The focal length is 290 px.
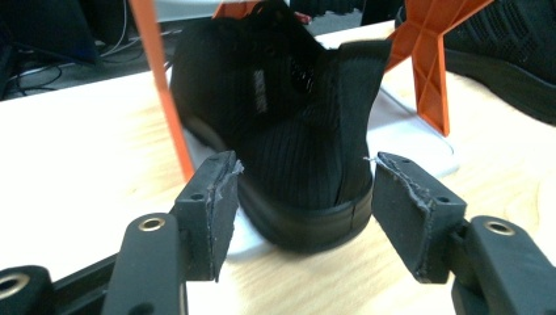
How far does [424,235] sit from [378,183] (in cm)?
2.9

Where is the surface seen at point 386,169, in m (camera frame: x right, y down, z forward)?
(0.035, 0.004, 0.093)

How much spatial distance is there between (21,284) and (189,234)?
0.032 meters

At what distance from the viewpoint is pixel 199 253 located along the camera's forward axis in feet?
0.240

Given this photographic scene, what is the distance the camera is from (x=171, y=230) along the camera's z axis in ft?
0.210

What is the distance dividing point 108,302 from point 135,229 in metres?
0.019

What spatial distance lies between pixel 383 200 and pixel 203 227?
0.197 feet

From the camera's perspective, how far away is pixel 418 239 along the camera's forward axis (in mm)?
76

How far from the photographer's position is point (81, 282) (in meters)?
0.061

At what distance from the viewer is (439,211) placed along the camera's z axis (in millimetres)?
71

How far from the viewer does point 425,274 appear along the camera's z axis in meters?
0.076

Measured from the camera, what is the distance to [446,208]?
0.232 ft

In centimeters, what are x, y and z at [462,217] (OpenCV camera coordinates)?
(4.6, 1.5, 7.1)

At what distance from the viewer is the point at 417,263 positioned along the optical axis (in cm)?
7.7

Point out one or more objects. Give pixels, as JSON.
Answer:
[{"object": "table", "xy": [79, 163]}, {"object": "shoe", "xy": [289, 124]}]
